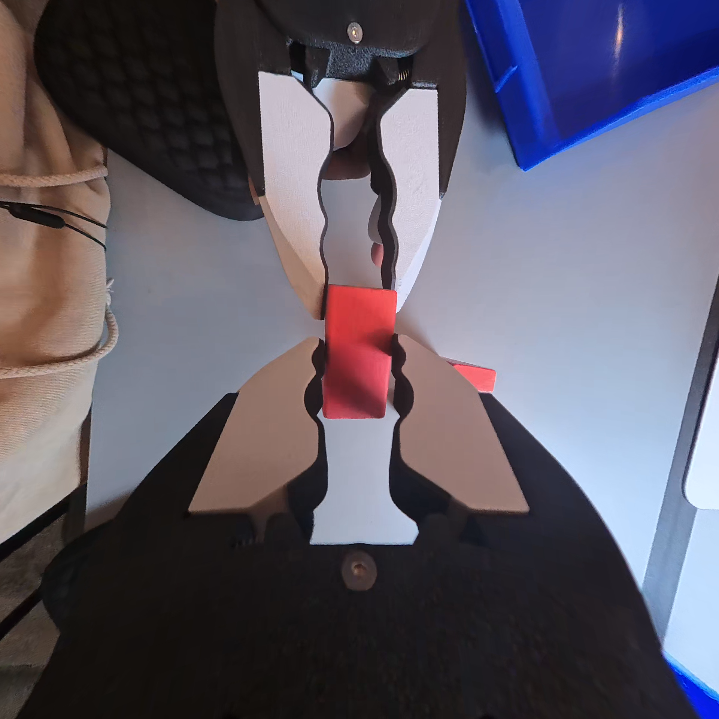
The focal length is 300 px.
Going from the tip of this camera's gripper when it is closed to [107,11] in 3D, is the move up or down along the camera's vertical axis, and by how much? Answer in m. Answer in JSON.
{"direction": "up", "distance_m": 0.221}

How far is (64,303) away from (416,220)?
8.74 inches

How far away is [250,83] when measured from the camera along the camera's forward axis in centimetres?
10.9

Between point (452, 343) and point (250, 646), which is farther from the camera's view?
point (452, 343)

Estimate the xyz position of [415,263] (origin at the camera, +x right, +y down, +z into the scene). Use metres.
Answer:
(0.027, -0.045, 0.143)

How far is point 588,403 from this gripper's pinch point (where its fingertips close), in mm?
282

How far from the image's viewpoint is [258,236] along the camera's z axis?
0.803 feet

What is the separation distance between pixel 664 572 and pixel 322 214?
514 mm

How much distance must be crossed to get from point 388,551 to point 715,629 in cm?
59.6

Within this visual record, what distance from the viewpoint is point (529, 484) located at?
2.64 inches

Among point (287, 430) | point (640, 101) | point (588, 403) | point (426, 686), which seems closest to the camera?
point (426, 686)

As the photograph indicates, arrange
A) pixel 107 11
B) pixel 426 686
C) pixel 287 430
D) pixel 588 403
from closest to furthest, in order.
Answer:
pixel 426 686 < pixel 287 430 < pixel 107 11 < pixel 588 403

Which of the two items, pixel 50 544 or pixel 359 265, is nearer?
pixel 359 265

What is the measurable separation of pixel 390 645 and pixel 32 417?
235 mm

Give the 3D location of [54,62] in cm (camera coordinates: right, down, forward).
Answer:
(-20.1, -19.5, 19.9)

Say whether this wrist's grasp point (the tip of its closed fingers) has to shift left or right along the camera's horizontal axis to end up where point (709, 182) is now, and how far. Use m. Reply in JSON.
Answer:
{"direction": "right", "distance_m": 0.335}

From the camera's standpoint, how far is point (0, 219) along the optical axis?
0.167 m

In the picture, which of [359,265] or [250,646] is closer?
[250,646]

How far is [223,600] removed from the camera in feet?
0.152

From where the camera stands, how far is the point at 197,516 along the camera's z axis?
62 mm

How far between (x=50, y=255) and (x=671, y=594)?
0.663 m

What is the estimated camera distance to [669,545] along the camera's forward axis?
0.336m

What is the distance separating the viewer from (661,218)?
0.941 ft

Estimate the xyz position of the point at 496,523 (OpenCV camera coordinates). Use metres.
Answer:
(0.027, 0.033, 0.060)

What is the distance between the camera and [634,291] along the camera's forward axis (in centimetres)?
29.3

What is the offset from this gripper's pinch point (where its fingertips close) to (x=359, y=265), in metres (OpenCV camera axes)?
(0.000, -0.072, 0.113)

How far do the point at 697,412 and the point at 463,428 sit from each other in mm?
408
